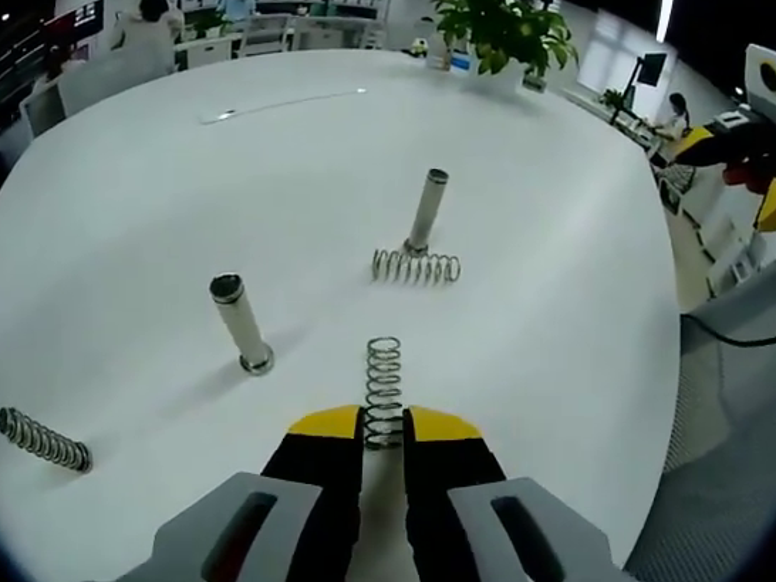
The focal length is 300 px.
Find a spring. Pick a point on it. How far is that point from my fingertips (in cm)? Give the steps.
Where the fingertips would meet: at (398, 410), depth ≈ 11.6 cm
Spring: at (384, 376), depth ≈ 13.4 cm
Ahead = object depth - fingertip depth = 13.4 - 11.6 = 1.8 cm
Right of the fingertips ≈ -0.6 cm
Down from the fingertips ≈ -0.8 cm
Distance = √(ahead² + right² + down²) = √(1.8² + (-0.6)² + (-0.8)²) = 2.1 cm
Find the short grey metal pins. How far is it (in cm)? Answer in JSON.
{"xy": [242, 325], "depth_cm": 9.7}
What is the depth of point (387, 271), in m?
0.178
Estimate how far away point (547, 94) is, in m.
1.197
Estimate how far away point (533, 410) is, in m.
0.131
